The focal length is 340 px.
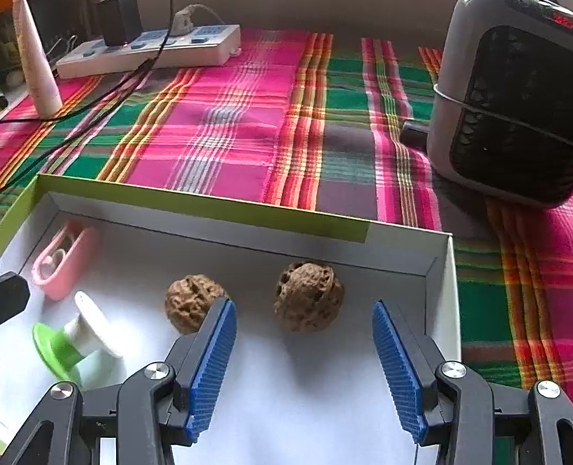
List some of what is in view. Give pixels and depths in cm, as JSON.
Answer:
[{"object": "pink clip", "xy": [61, 262], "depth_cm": 15.0}, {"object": "grey fan heater", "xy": [528, 96], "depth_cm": 13.3}]

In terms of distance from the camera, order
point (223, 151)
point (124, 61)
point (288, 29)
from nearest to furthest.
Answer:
point (223, 151) → point (124, 61) → point (288, 29)

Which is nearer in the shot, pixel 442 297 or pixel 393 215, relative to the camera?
pixel 442 297

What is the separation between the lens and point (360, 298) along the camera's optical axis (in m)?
0.155

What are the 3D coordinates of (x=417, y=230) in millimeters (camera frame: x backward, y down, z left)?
(-136, -1, -56)

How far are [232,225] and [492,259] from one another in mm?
146

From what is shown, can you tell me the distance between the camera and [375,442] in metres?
0.114

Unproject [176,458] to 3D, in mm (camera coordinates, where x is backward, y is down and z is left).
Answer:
(-111, 94, 46)

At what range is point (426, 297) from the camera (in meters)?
0.151

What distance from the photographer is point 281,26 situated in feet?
1.459

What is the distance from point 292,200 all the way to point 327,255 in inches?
1.92

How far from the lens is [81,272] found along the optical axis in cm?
16.5

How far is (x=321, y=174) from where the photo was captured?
21.1cm

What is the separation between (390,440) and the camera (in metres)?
0.114

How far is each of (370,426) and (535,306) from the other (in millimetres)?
114

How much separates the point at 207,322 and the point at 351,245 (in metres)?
0.079

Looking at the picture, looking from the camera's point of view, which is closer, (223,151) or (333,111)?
(223,151)

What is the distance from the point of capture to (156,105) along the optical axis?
27.0 centimetres
